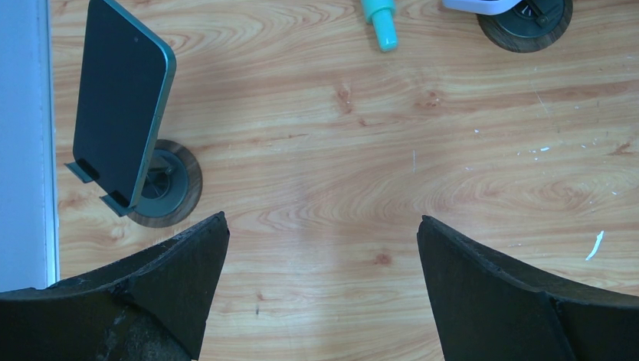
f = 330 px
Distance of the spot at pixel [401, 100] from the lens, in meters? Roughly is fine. I'd estimate 0.34m.
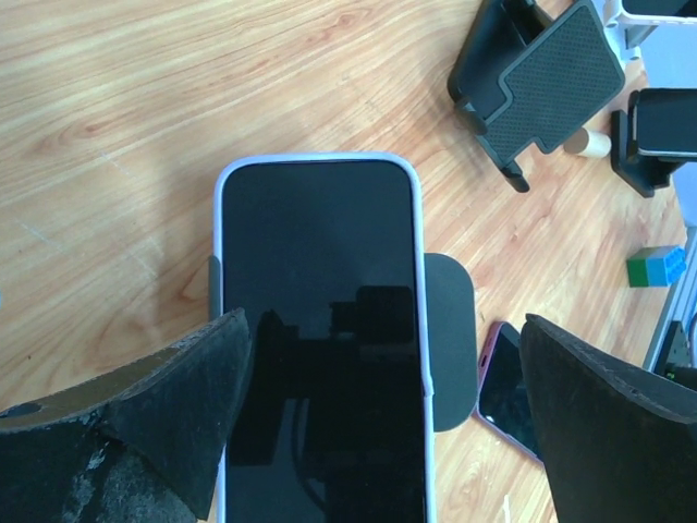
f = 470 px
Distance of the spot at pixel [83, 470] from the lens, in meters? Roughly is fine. I'd estimate 0.07m.
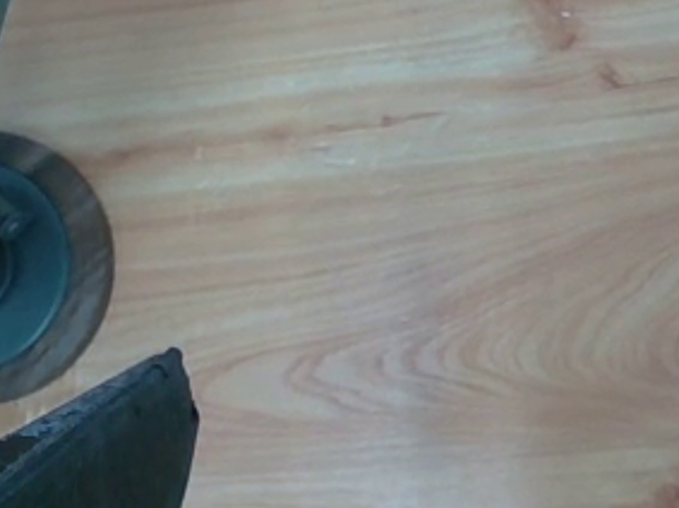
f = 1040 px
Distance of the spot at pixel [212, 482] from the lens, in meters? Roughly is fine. I'd estimate 0.35m.
